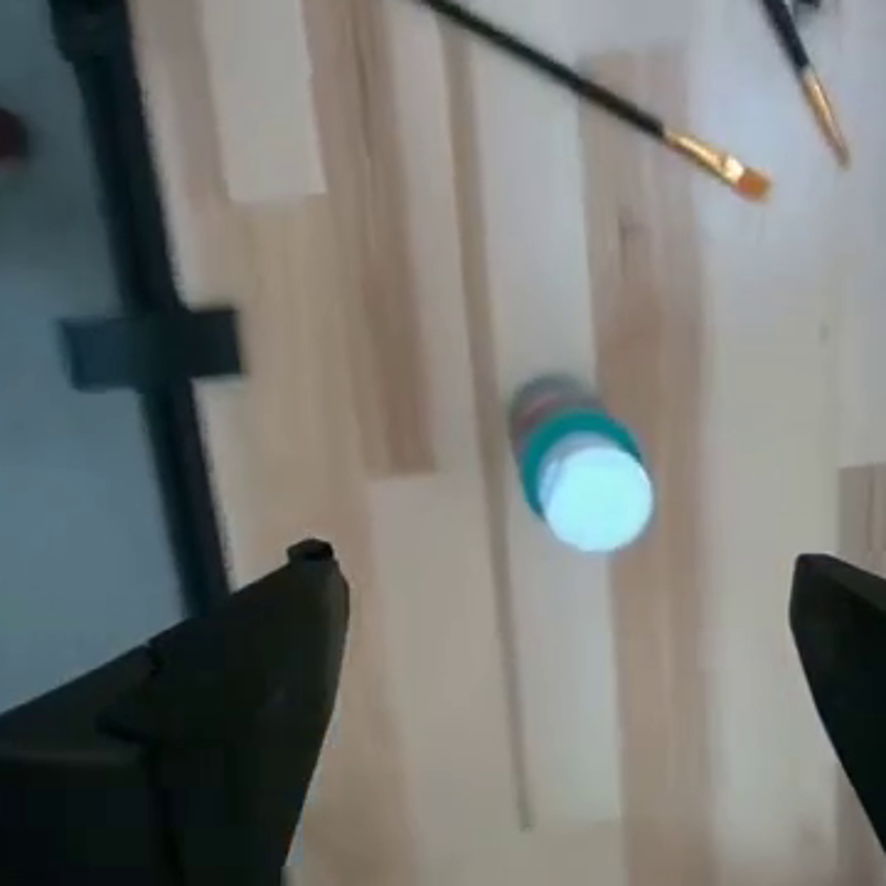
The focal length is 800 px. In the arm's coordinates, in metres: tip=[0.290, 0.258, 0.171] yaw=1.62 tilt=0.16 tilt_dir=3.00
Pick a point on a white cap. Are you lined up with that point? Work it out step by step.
White cap: at (589, 483)
Where the gripper would land: (521, 416)
Gap right in the picture ≈ 0.014 m
Gap up in the picture ≈ -0.008 m
Picture right, in the arm's axes = (cos(yaw), sin(yaw)) = (cos(1.62), sin(1.62)) = (-0.049, 0.999)
Picture up, in the arm's axes = (-sin(yaw), cos(yaw)) = (-0.999, -0.049)
Move = gap right × picture right + gap up × picture up = 0.014 × (-0.049, 0.999) + (-0.008) × (-0.999, -0.049) = (0.007, 0.014) m
Target = tip + move = (0.290, 0.258) + (0.007, 0.014) = (0.297, 0.272) m
Length of the move = √(0.007² + 0.014²) = 0.016 m
Lined up (within 0.02 m)? 0.016 < 0.02, so yes
